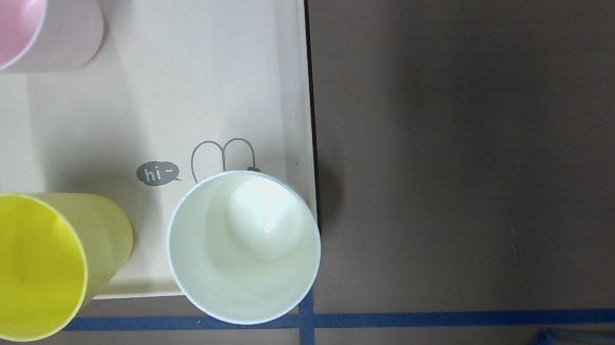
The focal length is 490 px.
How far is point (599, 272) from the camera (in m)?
0.320
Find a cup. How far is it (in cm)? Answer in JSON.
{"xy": [43, 249], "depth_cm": 31.0}
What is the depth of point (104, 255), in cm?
27.4
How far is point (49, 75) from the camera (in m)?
0.320
